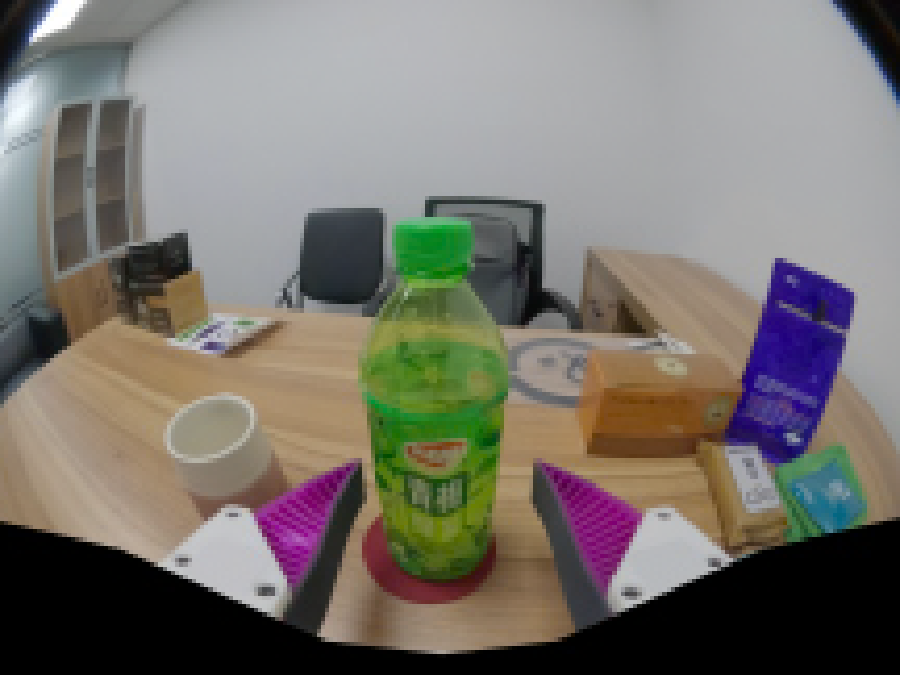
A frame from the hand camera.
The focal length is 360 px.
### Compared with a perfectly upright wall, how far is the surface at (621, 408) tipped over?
1°

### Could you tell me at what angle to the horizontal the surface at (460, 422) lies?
86°

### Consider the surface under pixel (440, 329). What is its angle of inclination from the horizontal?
62°

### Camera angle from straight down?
65°

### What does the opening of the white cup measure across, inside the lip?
68 mm

